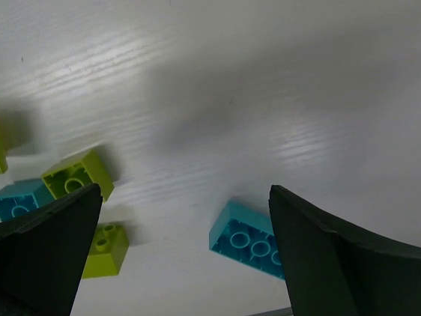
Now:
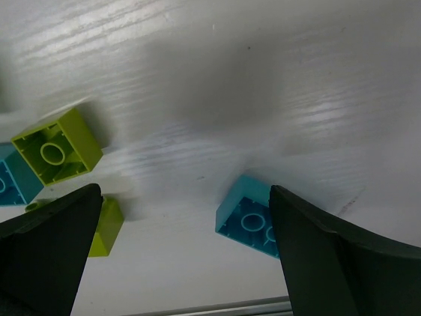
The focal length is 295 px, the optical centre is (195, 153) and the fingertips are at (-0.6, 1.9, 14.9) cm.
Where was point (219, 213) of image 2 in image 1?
[211, 234]
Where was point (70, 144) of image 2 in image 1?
[90, 179]
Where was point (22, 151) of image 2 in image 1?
[49, 186]
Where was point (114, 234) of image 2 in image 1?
[122, 256]
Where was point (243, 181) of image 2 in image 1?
[230, 206]
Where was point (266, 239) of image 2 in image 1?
[251, 255]
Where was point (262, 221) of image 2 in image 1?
[247, 239]
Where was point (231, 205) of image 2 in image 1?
[221, 226]
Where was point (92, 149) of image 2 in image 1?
[106, 182]
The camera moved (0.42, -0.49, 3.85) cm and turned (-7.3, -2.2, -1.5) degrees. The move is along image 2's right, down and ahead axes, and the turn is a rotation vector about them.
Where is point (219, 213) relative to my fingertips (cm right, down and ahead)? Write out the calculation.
Same point in image 1: (211, 234)
Lens distortion: small, but there's too little parallax to triangulate reliably
Depth ~ 17.4 cm
Right of the camera = (x - centre x) * depth / focal length = (219 - 195) * 17.4 / 295 = 1.4 cm
Down from the camera = (y - centre y) * depth / focal length = (213 - 153) * 17.4 / 295 = 3.5 cm
From the fingertips = (right, down, depth) - fingertips = (1.4, 3.5, 17.4) - (-0.6, 1.9, 14.9) = (2.0, 1.6, 2.5) cm
Would the fingertips close on that exact spot? no
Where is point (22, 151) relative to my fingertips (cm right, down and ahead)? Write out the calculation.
Same point in image 1: (49, 186)
Lens distortion: small
Without the rotation = (49, 186) rotated by (7.3, 2.2, 1.5) degrees = (63, 144)
Disparity in x = 63 - 22 = 41 px
Pixels from centre = 63 - 195 = -132 px
Depth = (focal length * move right - pixels from centre * move ahead) / disparity = (295 * 0.42 - (-132) * 3.85) / 41 = (123.9 - (-508.2)) / 41 = 632.1 / 41 = 15.4 cm
Right of the camera ~ -9.2 cm
Down from the camera ~ -0.1 cm
From the fingertips = (right, down, depth) - fingertips = (-9.2, -0.1, 15.4) - (-0.6, 1.9, 14.9) = (-8.6, -2.0, 0.5) cm
Would the fingertips close on that exact spot? no
